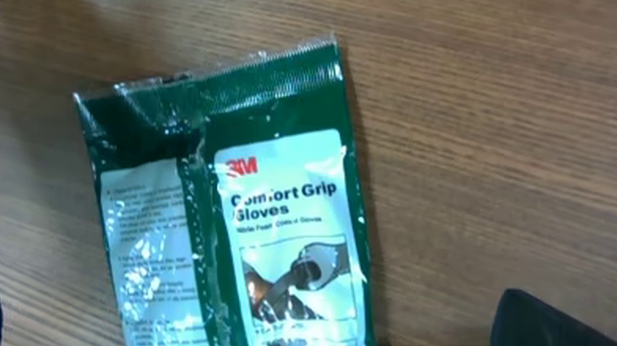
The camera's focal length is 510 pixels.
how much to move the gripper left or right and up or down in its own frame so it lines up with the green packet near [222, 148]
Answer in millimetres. It's 13 millimetres to the left and 44 millimetres down in the gripper's frame.
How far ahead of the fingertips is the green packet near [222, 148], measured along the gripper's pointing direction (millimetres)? I'd say 155 millimetres.
